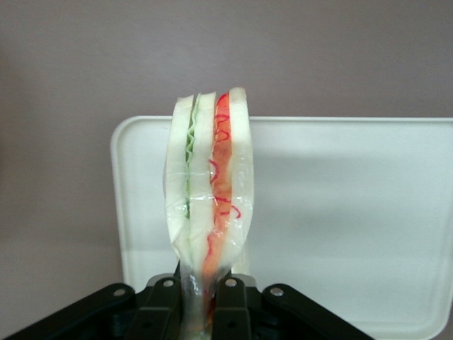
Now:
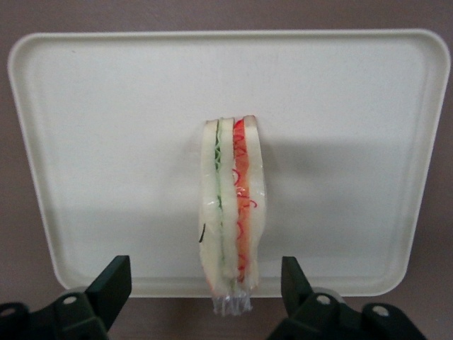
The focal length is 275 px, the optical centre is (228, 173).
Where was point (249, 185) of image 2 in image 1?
moved
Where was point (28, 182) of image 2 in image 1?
[113, 233]
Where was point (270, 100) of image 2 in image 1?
[327, 170]
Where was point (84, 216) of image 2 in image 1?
[158, 263]
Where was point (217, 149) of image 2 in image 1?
moved
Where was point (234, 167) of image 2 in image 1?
moved
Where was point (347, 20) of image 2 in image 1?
[395, 108]
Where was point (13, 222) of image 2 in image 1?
[95, 267]
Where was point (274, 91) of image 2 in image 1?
[332, 162]
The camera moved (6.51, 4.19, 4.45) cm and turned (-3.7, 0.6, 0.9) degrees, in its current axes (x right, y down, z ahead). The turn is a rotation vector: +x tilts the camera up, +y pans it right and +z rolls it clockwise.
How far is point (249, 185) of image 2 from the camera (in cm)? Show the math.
Same point in image 1: it moved, so can't triangulate
Depth by eye ≈ 21.5 cm
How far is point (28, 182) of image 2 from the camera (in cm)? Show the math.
Same point in image 1: (113, 233)
Lens distortion: small
Corrected for the turn = (113, 233) rotated by (3.7, -0.6, -0.9) degrees = (112, 217)
Shift in x = 112 − 28 = 84 px
Pixels from centre = 112 − 228 = -116 px
Depth = (focal length × move right − pixels from centre × move ahead) ÷ shift = (275 × 6.51 − (-116) × 4.45) ÷ 84 = (1790.25 − (-516.2)) ÷ 84 = 2306.45 ÷ 84 = 27.5 cm
